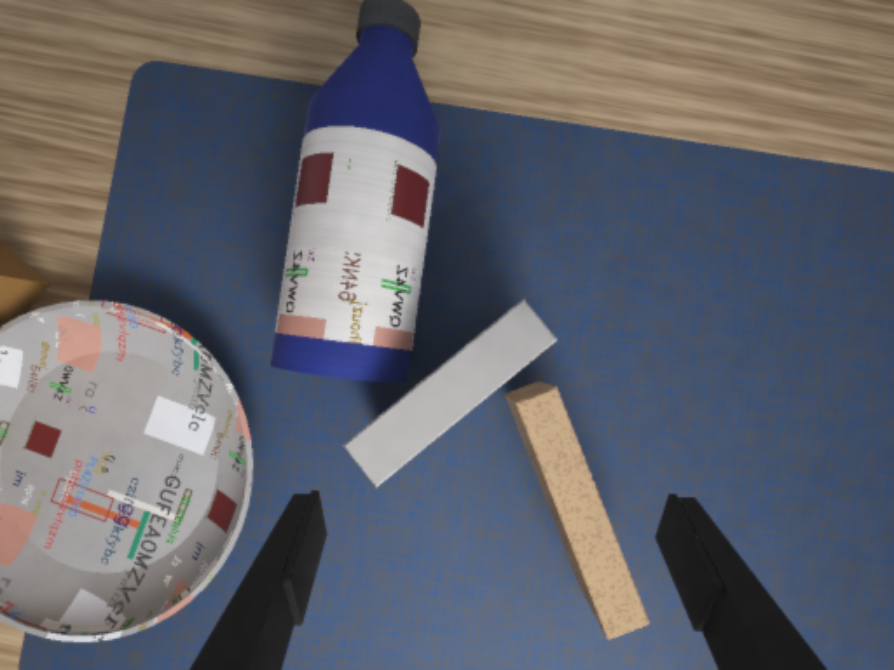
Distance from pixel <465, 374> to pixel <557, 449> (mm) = 59
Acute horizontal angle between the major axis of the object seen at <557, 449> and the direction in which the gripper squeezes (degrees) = 69
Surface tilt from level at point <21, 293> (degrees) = 90
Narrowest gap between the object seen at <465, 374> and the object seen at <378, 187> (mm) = 4
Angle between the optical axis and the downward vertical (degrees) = 3
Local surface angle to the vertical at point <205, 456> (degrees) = 90
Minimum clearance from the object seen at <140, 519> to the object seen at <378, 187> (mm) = 30
